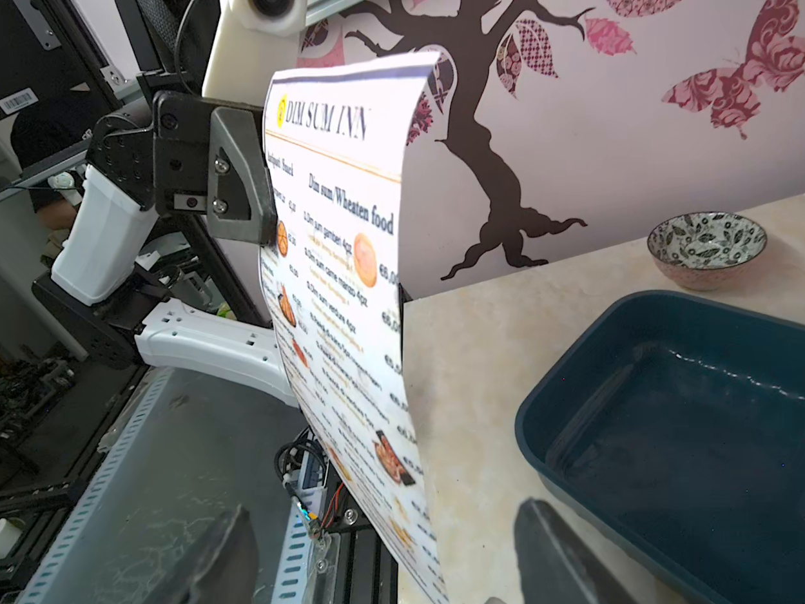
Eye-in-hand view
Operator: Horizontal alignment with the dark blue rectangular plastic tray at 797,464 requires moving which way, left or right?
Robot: right
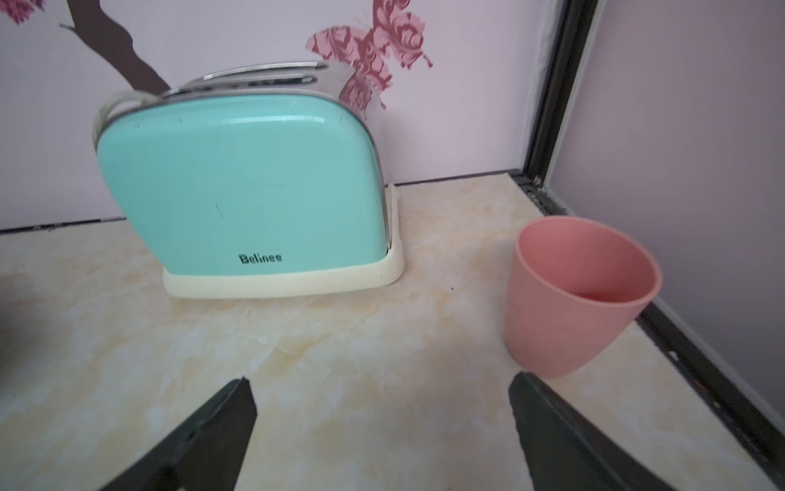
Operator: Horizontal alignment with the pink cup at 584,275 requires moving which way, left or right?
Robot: right
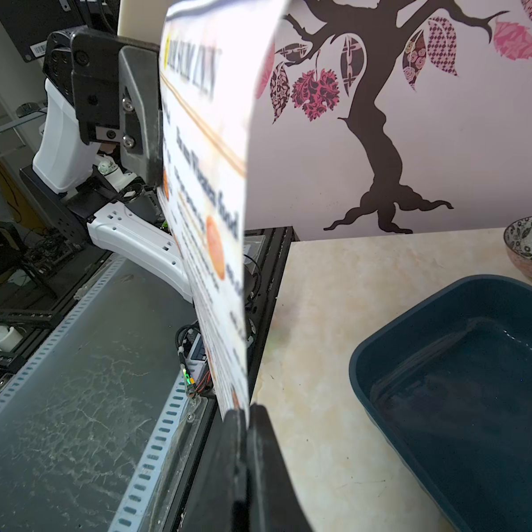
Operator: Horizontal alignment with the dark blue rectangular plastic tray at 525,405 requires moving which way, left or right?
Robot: right
